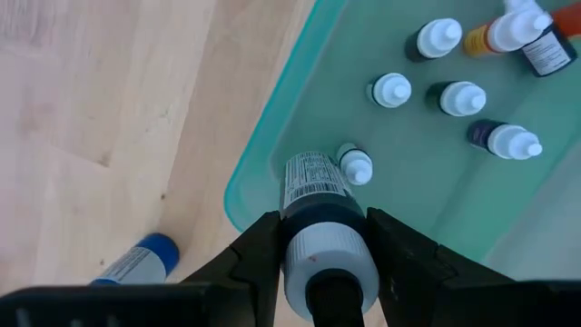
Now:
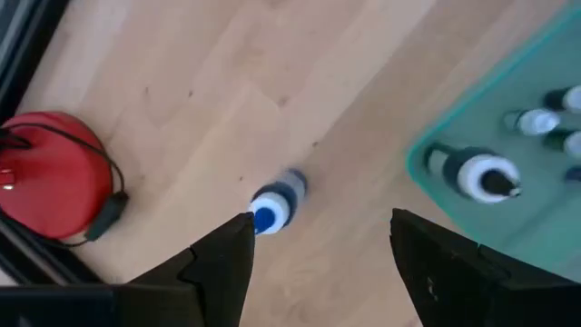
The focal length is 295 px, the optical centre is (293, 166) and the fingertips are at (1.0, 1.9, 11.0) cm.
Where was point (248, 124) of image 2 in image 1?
[77, 196]
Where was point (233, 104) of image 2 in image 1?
[50, 179]
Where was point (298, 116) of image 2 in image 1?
[129, 171]
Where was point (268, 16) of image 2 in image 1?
[36, 58]
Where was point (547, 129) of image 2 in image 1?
[403, 98]
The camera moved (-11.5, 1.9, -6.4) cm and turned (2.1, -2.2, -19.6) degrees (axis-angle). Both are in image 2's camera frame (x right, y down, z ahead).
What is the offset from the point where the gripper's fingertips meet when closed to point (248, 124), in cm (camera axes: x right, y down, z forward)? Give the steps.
Same point in image 1: (77, 196)
Lens distortion: small
With the camera's turn undone = (77, 196) rotated by (-2.1, 2.2, 19.6) degrees = (94, 135)
Shift in x = 94 - 248 = -154 px
Pixels from centre = 94 - 293 = -199 px
Depth = (focal length * move right - pixels from centre * move ahead) / shift = (295 * (-11.5) - (-199) * (-6.4)) / (-154) = (-3392.5 - 1273.6) / (-154) = -4666.1 / (-154) = 30.3 cm
Right of the camera = (x - centre x) * depth / focal length = (248 - 293) * 30.3 / 295 = -4.6 cm
Down from the camera = (y - centre y) * depth / focal length = (124 - 166) * 30.3 / 295 = -4.3 cm
From the fingertips = (right, down, depth) - fingertips = (-4.6, -4.3, 30.3) - (1.0, 1.9, 11.0) = (-5.6, -6.2, 19.3) cm
If I closed now, would that point be between the fingertips? no
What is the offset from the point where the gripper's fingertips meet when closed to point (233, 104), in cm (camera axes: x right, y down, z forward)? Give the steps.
Same point in image 1: (50, 179)
Lens distortion: small
With the camera's turn undone = (50, 179) rotated by (-2.1, 2.2, 19.6) degrees = (76, 111)
Shift in x = 76 - 233 = -157 px
Pixels from centre = 76 - 293 = -217 px
Depth = (focal length * move right - pixels from centre * move ahead) / shift = (295 * (-11.5) - (-217) * (-6.4)) / (-157) = (-3392.5 - 1388.8) / (-157) = -4781.3 / (-157) = 30.5 cm
Right of the camera = (x - centre x) * depth / focal length = (233 - 293) * 30.5 / 295 = -6.2 cm
Down from the camera = (y - centre y) * depth / focal length = (104 - 166) * 30.5 / 295 = -6.4 cm
From the fingertips = (right, down, depth) - fingertips = (-6.2, -6.4, 30.5) - (1.0, 1.9, 11.0) = (-7.2, -8.3, 19.5) cm
If I closed now, would that point be between the fingertips? no
